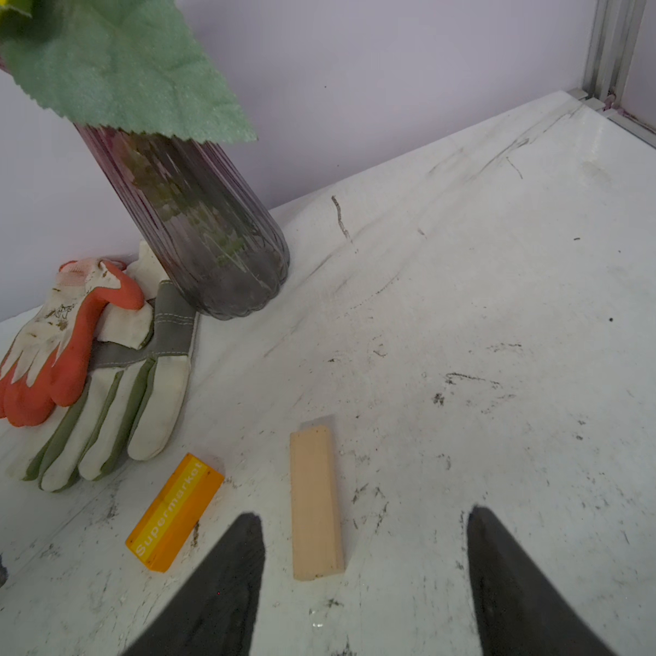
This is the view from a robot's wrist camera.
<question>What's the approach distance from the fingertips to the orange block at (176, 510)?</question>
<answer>9.3 centimeters</answer>
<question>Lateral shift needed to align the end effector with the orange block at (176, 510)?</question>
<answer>11.2 centimeters to the left</answer>
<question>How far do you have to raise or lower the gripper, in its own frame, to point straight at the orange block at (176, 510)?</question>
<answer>11.6 centimeters down</answer>
